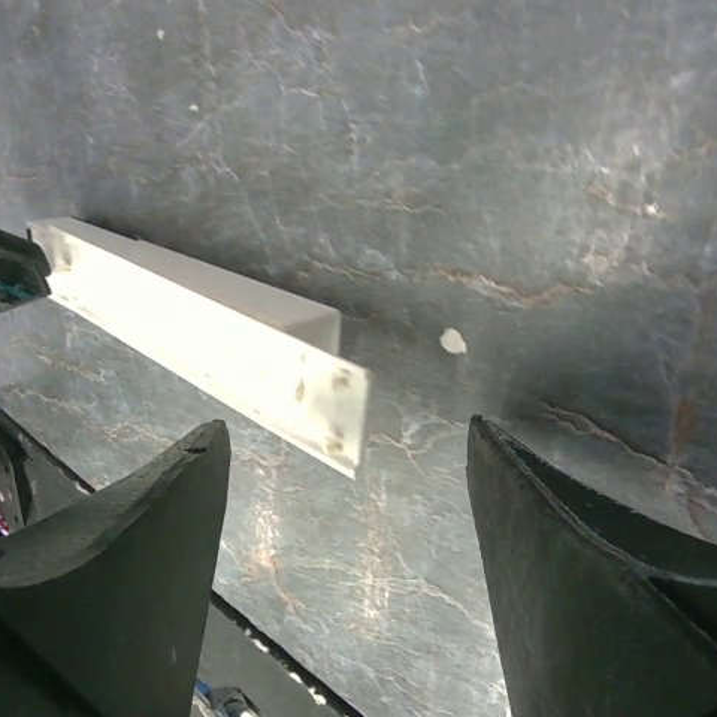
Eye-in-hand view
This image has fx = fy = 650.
<question>Advance the TCP 3 cm along its approach direction: would it remain short of the white bar at pixel (287,384)?
a: No b: Yes</question>
<answer>a</answer>
<question>Must the jaws be moved left so they line up with the white bar at pixel (287,384)?
a: Yes b: No</question>
<answer>a</answer>
